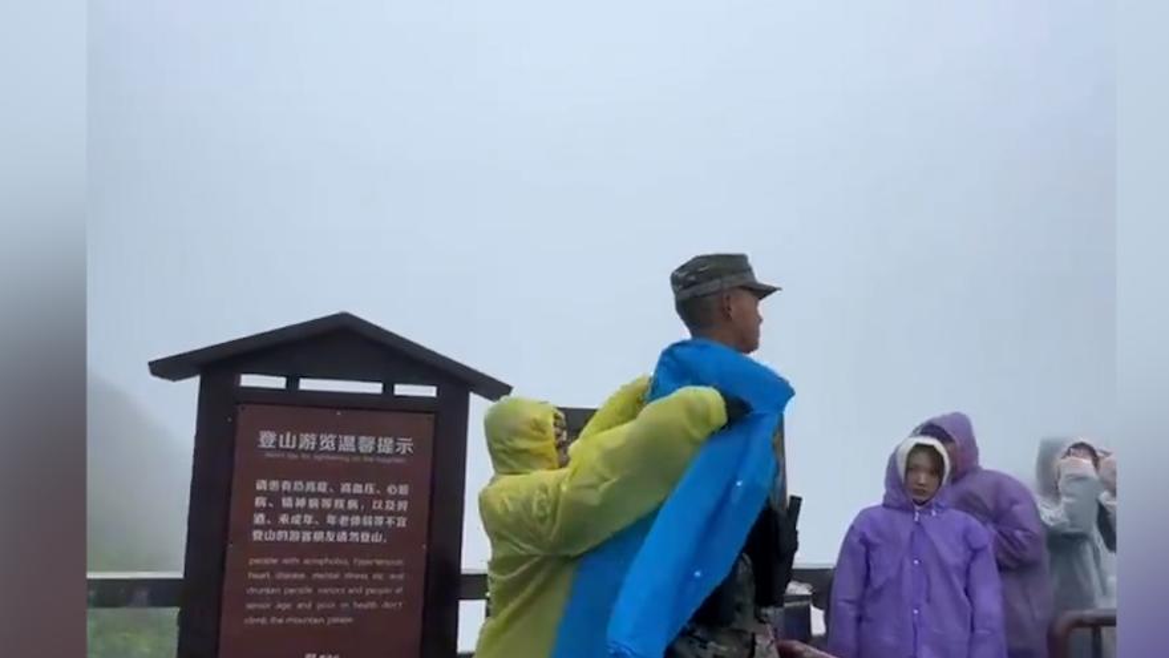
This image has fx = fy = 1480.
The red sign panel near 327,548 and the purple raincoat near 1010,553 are 2.01 m apart.
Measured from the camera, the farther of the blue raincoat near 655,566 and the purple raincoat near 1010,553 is the purple raincoat.
